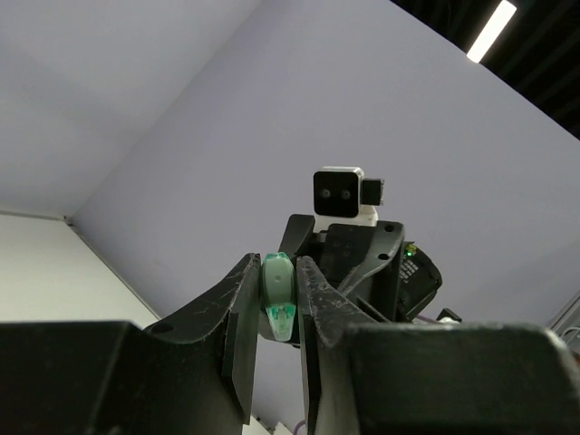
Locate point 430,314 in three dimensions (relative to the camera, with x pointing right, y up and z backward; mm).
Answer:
(296, -197, -760)

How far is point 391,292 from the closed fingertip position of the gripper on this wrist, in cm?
13.1

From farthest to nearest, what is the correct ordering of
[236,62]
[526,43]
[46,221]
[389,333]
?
[526,43] → [236,62] → [46,221] → [389,333]

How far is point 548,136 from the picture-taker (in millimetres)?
750

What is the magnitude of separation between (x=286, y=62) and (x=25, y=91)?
1.787 ft

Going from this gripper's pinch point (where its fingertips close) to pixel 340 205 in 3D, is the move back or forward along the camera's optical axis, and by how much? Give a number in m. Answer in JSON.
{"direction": "forward", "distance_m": 0.166}

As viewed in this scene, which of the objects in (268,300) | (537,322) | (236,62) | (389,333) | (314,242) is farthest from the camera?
(236,62)

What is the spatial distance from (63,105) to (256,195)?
1.412 feet

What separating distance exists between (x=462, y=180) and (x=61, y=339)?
847 mm

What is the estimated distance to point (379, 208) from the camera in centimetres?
80.1

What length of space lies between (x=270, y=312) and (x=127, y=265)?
0.88 m

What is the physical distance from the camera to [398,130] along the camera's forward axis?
2.655 ft

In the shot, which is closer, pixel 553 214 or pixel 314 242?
pixel 314 242

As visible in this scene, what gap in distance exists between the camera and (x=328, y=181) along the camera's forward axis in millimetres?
314

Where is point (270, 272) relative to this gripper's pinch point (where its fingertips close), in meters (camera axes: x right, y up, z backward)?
(-0.002, -0.002, 0.019)

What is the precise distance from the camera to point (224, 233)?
0.87m

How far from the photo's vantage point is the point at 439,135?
791mm

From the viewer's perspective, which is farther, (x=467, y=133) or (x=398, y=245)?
(x=467, y=133)

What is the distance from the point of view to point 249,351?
0.252ft

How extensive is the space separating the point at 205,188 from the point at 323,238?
0.65 meters

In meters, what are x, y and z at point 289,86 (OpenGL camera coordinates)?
(-0.008, 0.332, -0.864)

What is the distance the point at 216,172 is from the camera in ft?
2.90

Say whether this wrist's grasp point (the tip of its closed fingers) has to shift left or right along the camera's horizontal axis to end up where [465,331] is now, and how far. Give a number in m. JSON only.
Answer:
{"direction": "right", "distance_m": 0.023}

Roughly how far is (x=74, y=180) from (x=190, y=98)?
346 mm

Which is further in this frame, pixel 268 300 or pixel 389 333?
pixel 268 300

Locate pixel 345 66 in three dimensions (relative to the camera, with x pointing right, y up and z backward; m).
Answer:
(0.127, 0.373, -0.843)

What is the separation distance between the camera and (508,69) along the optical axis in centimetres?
210.5
